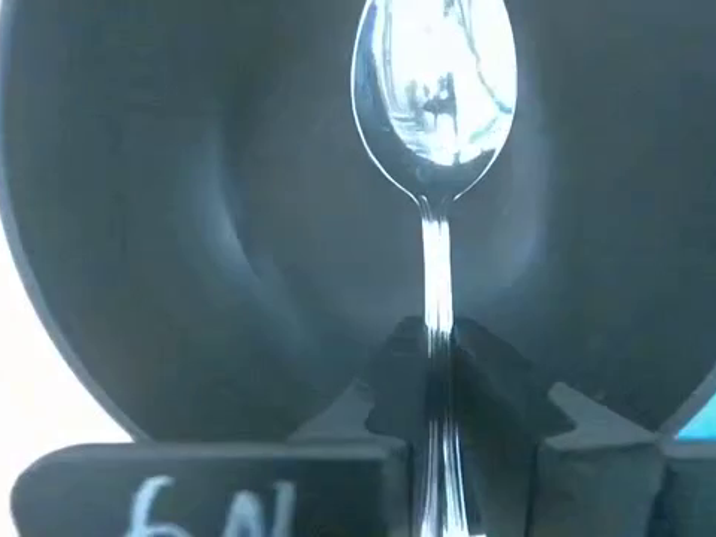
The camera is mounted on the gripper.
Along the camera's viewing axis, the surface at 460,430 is 9.3 cm out.
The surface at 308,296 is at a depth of 14.2 cm.
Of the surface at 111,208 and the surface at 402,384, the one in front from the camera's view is the surface at 402,384.
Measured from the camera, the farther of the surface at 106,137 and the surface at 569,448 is the surface at 106,137.
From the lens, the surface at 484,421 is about 7.8 cm away.
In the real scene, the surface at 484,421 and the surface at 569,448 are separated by 2.5 cm, point to point.
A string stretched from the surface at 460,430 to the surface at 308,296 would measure 6.4 cm.
